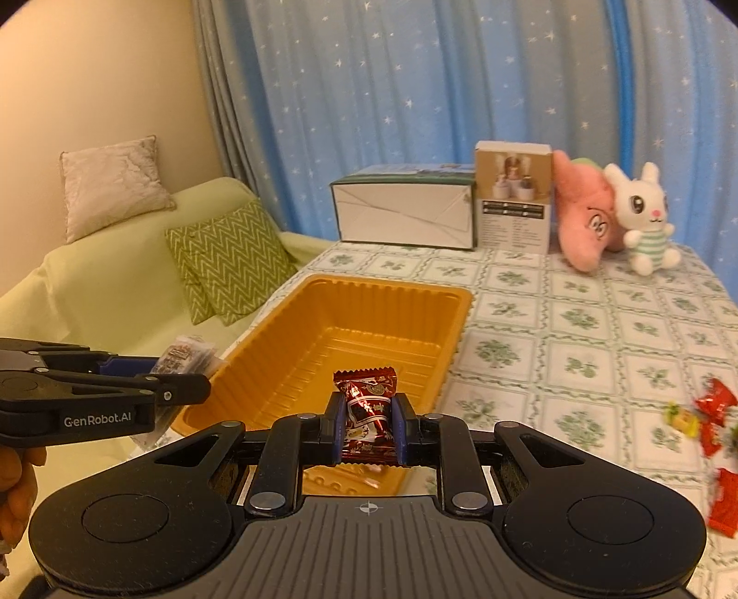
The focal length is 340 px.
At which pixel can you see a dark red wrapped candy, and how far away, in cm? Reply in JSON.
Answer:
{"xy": [367, 410], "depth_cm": 13.4}

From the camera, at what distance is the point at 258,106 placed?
117.3 centimetres

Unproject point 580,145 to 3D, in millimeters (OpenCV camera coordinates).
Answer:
(454, -371, 567)

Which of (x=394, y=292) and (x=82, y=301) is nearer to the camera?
(x=394, y=292)

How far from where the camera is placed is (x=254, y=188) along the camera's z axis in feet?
4.64

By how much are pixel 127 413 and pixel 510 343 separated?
0.38m

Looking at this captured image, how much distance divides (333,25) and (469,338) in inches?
41.21

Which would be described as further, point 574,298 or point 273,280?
point 273,280

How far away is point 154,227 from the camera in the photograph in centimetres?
106.8

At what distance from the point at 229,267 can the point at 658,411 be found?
1.22 metres

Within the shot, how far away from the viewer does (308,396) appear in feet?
1.19

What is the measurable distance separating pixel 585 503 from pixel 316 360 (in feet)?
1.23

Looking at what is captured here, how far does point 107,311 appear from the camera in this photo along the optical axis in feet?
3.24

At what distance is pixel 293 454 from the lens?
0.07m

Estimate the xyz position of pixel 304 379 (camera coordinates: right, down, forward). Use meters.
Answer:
(-0.071, 0.069, 0.386)

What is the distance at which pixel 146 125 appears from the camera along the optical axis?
3.623 feet

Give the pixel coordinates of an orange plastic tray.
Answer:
[455,318]

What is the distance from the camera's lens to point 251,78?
110.0cm

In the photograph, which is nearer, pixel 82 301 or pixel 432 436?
pixel 432 436
